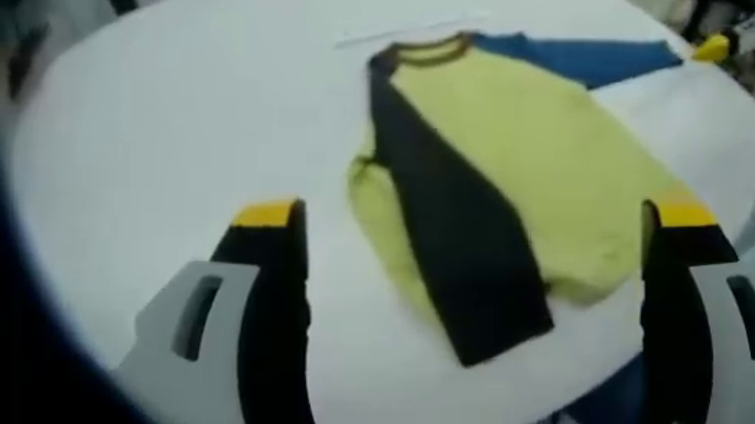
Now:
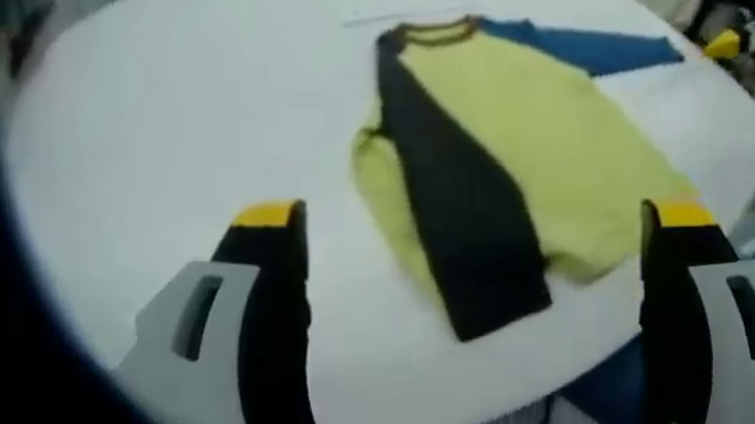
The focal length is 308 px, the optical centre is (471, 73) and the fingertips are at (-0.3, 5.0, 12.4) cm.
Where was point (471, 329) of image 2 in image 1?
[473, 354]
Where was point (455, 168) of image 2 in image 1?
[450, 193]
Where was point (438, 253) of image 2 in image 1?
[435, 279]
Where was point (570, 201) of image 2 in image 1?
[569, 220]
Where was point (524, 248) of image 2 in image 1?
[524, 274]
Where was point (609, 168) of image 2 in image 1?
[608, 183]
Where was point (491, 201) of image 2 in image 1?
[488, 226]
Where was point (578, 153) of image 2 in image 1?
[575, 170]
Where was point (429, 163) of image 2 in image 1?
[424, 190]
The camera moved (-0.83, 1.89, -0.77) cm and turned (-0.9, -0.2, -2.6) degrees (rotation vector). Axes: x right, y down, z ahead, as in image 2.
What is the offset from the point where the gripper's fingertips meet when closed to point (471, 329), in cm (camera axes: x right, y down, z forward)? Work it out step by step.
In image 1: (473, 354)
Lens distortion: too large to triangulate
Estimated depth ~ 18.1 cm
Right of the camera ~ 0.0 cm
Down from the camera ~ 20.4 cm
From the fingertips = (right, down, depth) - fingertips = (0.0, 20.4, 18.1) - (-0.3, 5.0, 12.4) = (0.3, 15.4, 5.7) cm
Between the fingers? no
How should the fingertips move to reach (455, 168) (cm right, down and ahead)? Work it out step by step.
In image 1: (450, 193)
Lens distortion: too large to triangulate
Estimated depth ~ 29.3 cm
Right of the camera ~ -1.6 cm
Down from the camera ~ 9.3 cm
From the fingertips = (right, down, depth) - fingertips = (-1.6, 9.3, 29.3) - (-0.3, 5.0, 12.4) = (-1.3, 4.3, 16.9) cm
Between the fingers? no
